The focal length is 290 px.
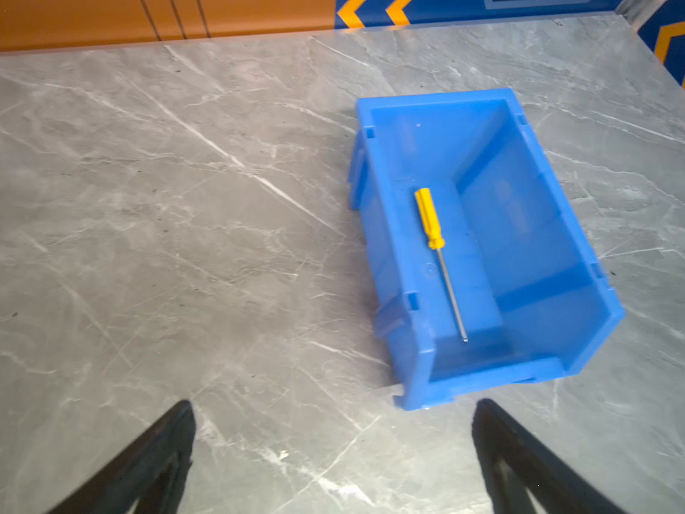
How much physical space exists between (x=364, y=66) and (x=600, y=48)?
16.91 inches

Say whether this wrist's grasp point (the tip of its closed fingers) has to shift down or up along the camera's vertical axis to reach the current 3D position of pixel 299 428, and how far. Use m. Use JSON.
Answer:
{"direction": "down", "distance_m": 0.094}

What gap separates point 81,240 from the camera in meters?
0.300

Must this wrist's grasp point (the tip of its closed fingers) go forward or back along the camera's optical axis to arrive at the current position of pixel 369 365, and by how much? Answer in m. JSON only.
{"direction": "forward", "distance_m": 0.188}

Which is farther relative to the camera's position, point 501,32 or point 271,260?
point 501,32

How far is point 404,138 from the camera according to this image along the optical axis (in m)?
0.292

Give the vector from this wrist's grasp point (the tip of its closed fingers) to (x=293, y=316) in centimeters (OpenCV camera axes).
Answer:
(-4.7, 0.7, 19.7)

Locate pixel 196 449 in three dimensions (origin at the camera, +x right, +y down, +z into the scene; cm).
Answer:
(-12.6, 15.5, 24.7)

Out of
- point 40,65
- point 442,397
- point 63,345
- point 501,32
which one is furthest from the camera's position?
point 501,32

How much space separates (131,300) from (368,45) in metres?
0.463

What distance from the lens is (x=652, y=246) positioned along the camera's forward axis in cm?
36.7

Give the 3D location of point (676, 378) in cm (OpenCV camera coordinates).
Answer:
(35.3, 12.0, 31.1)

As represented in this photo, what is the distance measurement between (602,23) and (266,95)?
63.1 centimetres

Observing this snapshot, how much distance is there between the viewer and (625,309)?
0.333 metres

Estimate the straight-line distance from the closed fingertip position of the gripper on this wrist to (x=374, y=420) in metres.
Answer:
0.198

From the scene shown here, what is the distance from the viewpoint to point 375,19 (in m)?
0.481

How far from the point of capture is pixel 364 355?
285mm

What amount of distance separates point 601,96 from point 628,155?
11.0 cm

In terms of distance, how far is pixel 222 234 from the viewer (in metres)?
0.316

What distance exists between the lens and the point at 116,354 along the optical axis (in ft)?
0.873

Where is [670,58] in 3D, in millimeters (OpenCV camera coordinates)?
(616, -349, 546)

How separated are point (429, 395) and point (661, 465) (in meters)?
0.256

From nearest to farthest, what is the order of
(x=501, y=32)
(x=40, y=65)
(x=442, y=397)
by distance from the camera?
(x=442, y=397)
(x=40, y=65)
(x=501, y=32)

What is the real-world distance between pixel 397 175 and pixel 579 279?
0.199 metres

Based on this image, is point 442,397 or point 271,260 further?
point 271,260

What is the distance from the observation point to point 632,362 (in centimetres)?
31.2

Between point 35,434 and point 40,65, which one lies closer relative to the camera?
point 35,434
